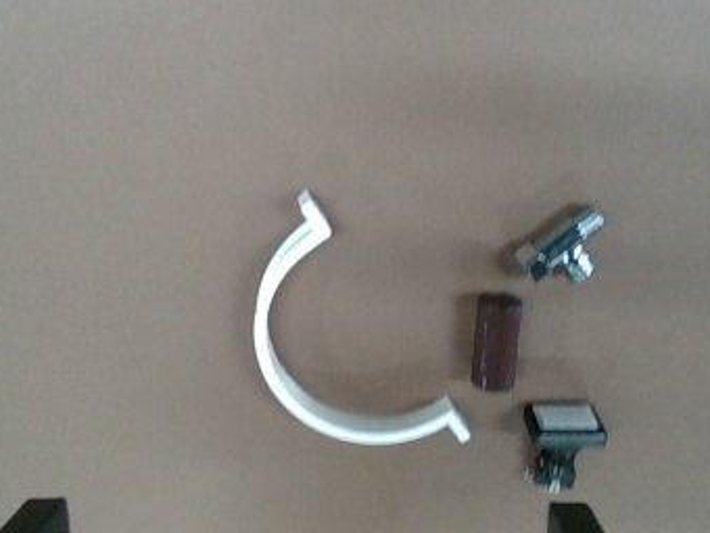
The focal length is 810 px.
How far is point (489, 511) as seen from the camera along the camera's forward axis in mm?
598

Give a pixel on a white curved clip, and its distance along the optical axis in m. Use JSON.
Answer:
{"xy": [299, 400], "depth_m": 0.539}

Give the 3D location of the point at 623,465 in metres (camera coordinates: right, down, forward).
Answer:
(0.196, 0.145, 0.593)

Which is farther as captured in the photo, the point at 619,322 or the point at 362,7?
the point at 619,322

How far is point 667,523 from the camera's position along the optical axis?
61.3cm

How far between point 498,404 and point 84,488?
0.967 ft

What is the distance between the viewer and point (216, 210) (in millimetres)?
512

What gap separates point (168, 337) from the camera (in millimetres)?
537

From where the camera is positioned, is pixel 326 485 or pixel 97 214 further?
pixel 326 485

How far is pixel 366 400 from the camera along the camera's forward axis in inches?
22.12

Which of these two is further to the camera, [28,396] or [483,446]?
[483,446]

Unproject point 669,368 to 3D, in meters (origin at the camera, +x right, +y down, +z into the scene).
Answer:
(0.221, 0.072, 0.570)

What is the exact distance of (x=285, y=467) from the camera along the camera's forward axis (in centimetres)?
57.4

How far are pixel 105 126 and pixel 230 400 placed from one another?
7.84 inches

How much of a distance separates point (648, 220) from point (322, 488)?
291 millimetres

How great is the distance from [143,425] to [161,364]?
0.157 feet

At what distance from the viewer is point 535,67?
0.50m

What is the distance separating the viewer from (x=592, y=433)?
0.55 m
